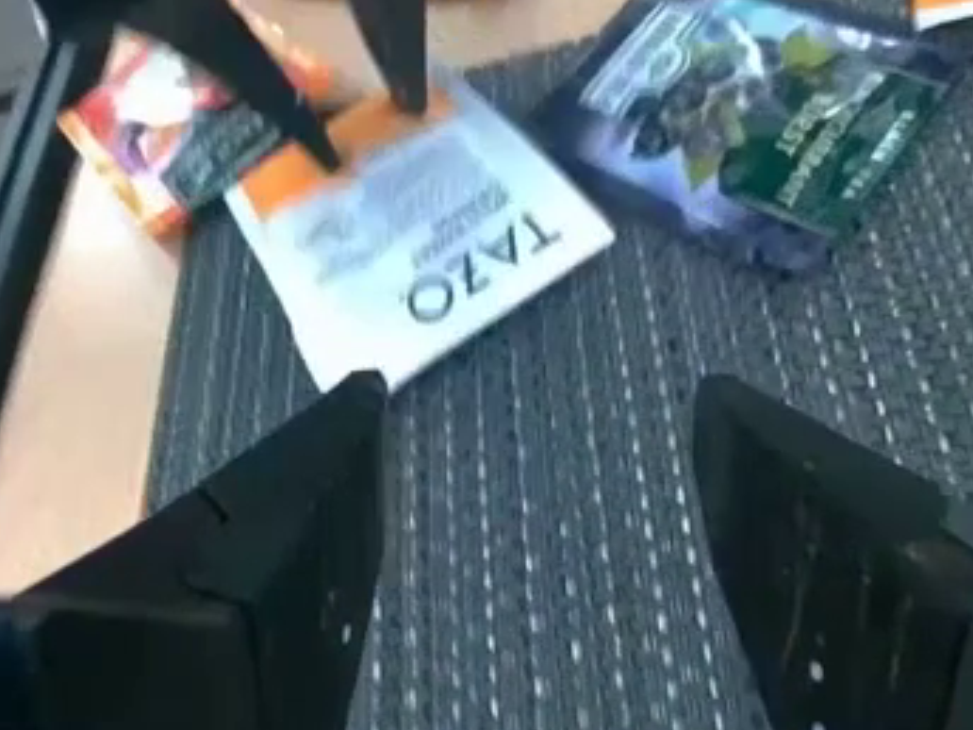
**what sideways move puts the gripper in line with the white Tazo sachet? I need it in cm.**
My estimate is 2.0 cm left.

